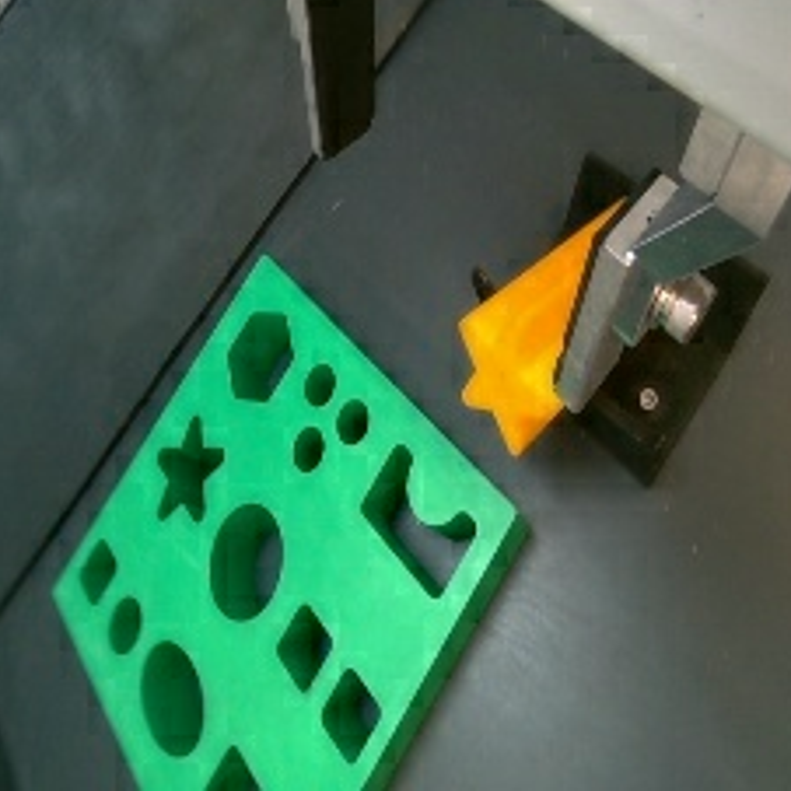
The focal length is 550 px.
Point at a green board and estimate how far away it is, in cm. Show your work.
Position in the image: (281, 582)
Edge pixels: (128, 475), (446, 673)
Size in the image = sqrt((446 - 128)^2 + (673 - 475)^2) = 375 px
Actual size ≈ 24.1 cm
Distance = focal length * actual size / size in the image = 550 * 24.1 / 375 = 35.3 cm
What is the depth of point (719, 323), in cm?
32.0
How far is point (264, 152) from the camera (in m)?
0.456
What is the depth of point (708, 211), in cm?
9.4
